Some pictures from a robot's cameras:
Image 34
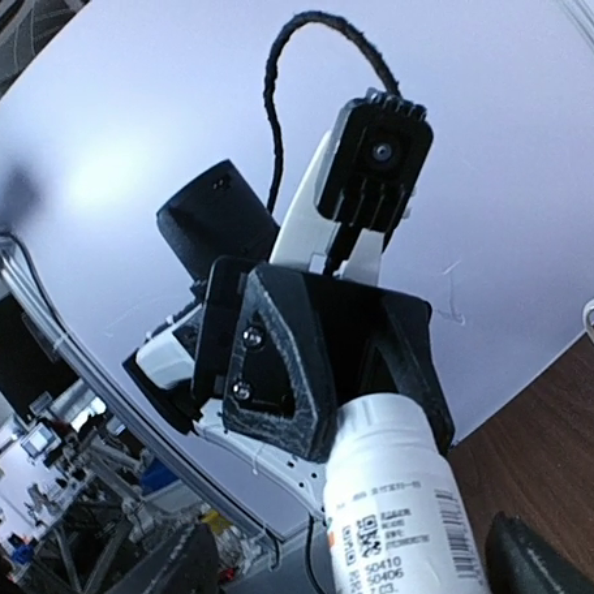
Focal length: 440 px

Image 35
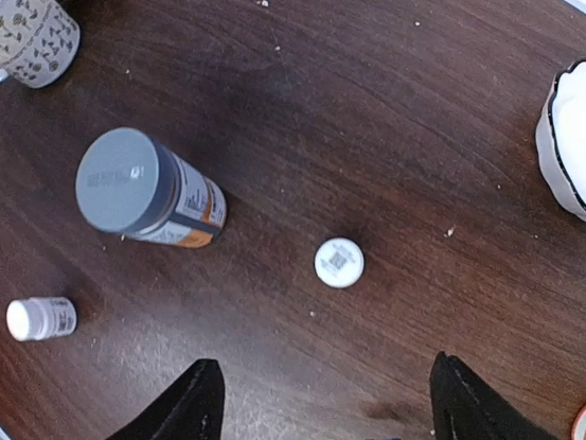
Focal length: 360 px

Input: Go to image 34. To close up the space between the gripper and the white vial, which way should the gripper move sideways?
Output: Right.
